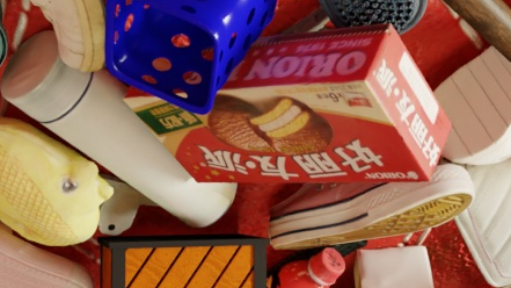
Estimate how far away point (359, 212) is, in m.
0.931
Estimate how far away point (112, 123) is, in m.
0.865
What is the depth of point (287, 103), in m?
0.797
